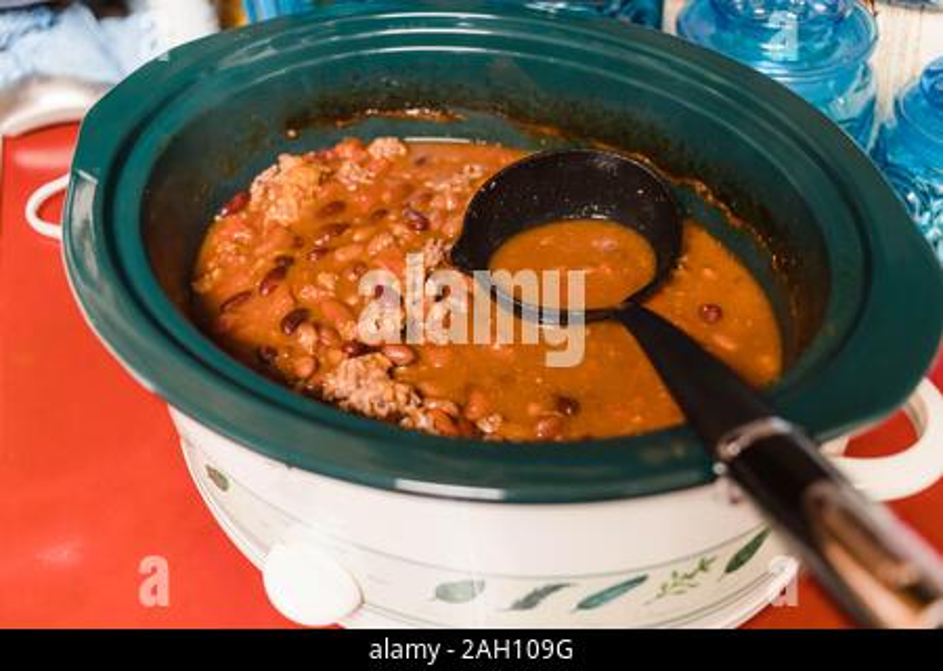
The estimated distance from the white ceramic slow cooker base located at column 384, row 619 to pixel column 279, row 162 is 26.4 cm.
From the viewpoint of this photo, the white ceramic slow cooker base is 72.1 cm away.
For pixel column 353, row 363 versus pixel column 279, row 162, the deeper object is pixel column 279, row 162.
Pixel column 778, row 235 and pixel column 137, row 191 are 29.0 cm apart.
